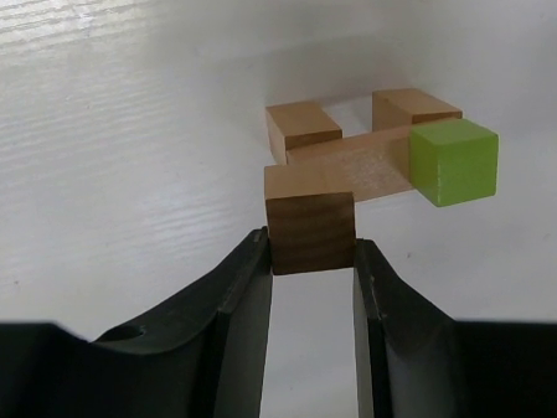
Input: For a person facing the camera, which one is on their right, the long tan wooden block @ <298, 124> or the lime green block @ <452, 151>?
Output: the long tan wooden block
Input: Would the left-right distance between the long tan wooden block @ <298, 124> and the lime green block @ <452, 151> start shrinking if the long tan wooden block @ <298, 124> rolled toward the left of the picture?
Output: no
